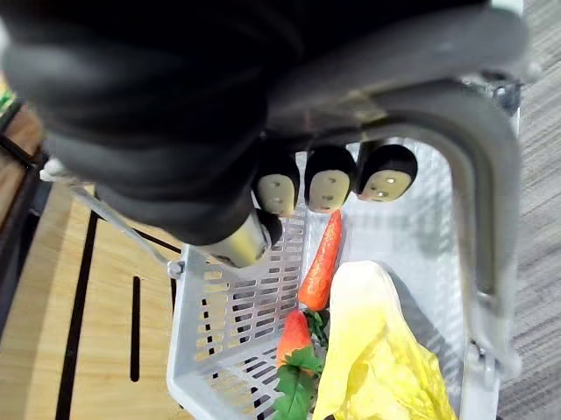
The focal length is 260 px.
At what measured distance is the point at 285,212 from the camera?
0.354ft

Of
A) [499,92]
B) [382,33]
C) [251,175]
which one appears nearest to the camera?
[382,33]

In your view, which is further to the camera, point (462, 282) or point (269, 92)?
point (462, 282)

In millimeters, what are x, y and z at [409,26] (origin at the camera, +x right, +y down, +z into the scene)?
(25, -36, 49)

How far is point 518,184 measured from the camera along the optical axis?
6.9cm

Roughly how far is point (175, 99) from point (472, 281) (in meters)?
0.105

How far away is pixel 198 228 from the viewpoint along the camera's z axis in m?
0.073

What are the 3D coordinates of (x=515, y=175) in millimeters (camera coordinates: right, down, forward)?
(62, -12, 67)

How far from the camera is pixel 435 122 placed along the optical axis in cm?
6.2

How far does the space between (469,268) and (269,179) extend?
7.2 cm

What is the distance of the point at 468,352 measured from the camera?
0.117 metres

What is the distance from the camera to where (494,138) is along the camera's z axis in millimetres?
62

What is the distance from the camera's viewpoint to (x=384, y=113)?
6.5 centimetres

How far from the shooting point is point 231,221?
7.7cm

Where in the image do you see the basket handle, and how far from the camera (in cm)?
[479, 157], 6.4 cm

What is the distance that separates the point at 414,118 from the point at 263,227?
0.062 meters

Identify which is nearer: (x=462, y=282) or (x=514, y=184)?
(x=514, y=184)

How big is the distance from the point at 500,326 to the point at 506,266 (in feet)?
0.103

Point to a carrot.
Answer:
[321,260]
